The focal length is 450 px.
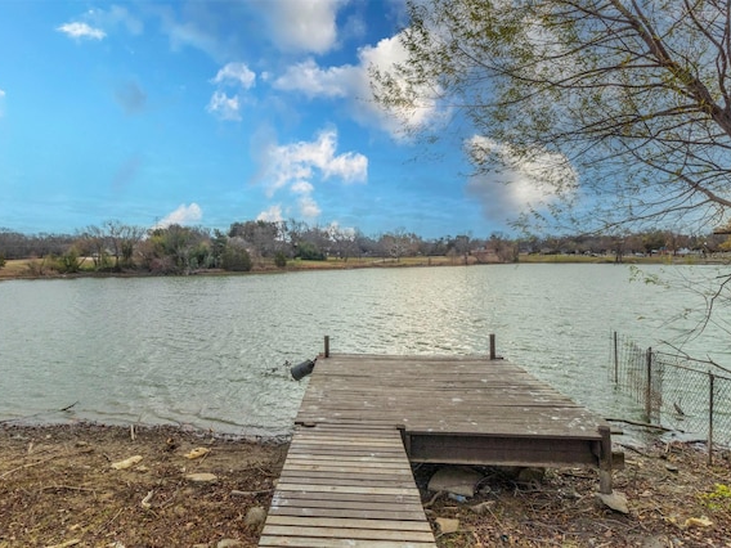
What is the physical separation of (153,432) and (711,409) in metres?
9.46

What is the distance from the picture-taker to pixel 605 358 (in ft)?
46.4

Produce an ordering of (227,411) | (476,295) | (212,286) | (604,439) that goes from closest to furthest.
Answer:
(604,439) → (227,411) → (476,295) → (212,286)

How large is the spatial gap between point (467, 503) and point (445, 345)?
1146 cm

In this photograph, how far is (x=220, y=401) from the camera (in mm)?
10668

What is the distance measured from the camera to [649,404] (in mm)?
9509

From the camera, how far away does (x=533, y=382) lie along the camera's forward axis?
24.4 feet

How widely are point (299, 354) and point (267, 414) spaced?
5781 mm

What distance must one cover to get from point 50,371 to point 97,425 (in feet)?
19.9

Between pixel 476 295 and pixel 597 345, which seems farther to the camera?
pixel 476 295

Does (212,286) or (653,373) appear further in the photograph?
(212,286)

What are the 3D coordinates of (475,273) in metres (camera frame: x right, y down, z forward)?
(15.60, -0.06, 64.62)

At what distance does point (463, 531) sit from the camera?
15.6 ft

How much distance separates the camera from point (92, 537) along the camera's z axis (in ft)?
15.2

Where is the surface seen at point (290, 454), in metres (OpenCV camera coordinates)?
(-0.79, 1.90, 4.72)

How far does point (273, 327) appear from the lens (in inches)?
830

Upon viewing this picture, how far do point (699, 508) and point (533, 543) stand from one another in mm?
2412

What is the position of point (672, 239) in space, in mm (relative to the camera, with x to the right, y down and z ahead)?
(3119, -345, 4675)

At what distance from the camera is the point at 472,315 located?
23.5 meters

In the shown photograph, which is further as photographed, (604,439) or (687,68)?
(604,439)

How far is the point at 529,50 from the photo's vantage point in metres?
4.50

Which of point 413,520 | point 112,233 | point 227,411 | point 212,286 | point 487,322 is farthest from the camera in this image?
point 112,233

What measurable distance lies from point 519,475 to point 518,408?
84cm
